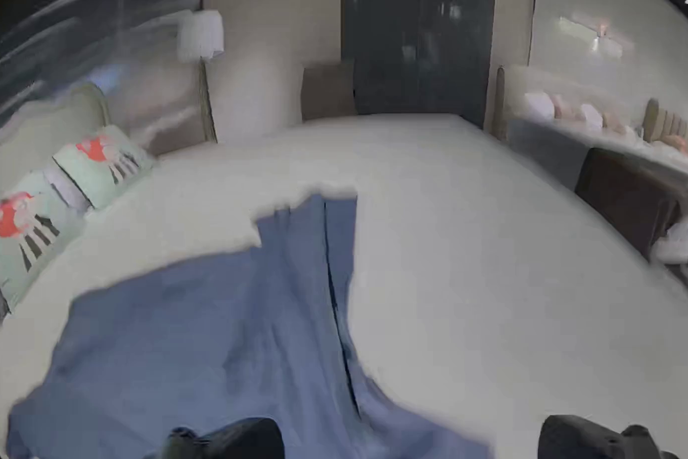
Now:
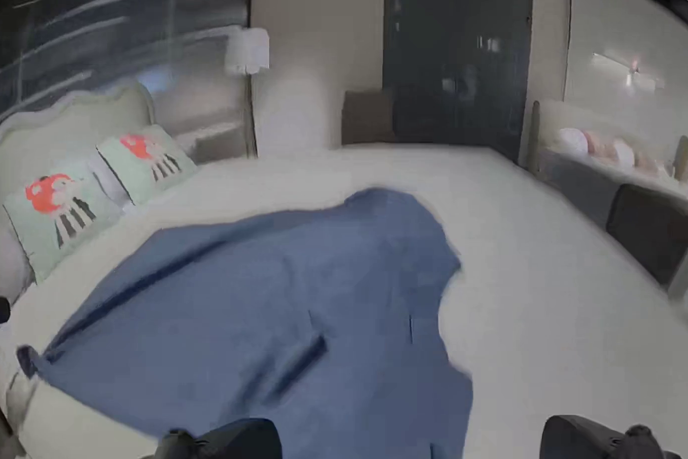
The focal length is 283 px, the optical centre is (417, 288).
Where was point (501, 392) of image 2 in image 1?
[489, 386]
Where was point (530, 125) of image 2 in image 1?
[494, 91]
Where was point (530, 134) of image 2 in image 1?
[495, 99]
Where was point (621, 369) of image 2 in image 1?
[603, 350]
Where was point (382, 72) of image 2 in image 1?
[340, 44]
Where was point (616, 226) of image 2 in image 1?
[586, 190]
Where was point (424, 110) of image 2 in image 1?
[385, 80]
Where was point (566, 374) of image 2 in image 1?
[551, 360]
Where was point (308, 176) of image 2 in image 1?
[270, 161]
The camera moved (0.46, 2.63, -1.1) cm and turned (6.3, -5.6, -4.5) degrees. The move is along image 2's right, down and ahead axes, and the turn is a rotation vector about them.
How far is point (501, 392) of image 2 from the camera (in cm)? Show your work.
Match in image 1: (489, 386)
Lens distortion: too large to triangulate
Depth by eye ≈ 22.7 cm
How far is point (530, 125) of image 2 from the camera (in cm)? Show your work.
Match in image 1: (494, 91)
Lens distortion: too large to triangulate
Depth by eye ≈ 252.9 cm
